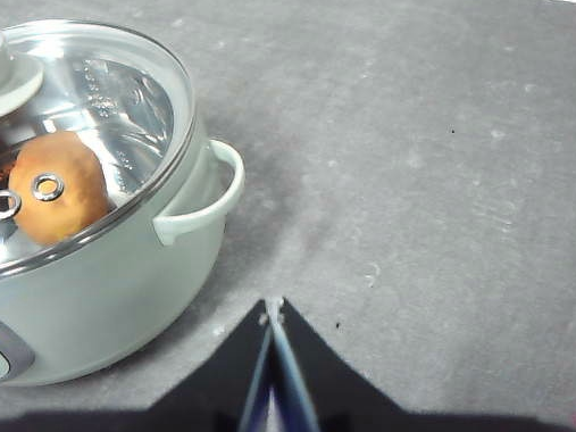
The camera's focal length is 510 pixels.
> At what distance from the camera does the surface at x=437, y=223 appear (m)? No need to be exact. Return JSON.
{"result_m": 0.43}
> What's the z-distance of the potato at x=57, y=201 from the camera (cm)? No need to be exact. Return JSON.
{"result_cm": 33}
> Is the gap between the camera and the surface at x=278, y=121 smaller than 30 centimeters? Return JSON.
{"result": false}
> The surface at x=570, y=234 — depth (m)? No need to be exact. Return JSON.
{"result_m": 0.41}
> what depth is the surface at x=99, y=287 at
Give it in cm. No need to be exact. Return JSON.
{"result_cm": 28}
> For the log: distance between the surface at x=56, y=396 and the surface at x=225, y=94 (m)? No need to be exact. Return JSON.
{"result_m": 0.34}
